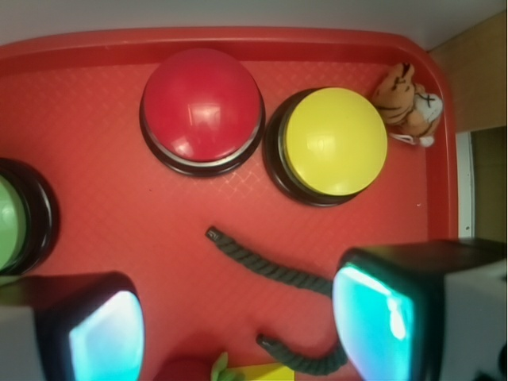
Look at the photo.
Before the grasp: does the red button fit within a 10 centimeters grip aperture? (Y/N)
Y
For this image, determine the depth of the red button. Answer in centimeters. A rough figure will do.
15 centimeters
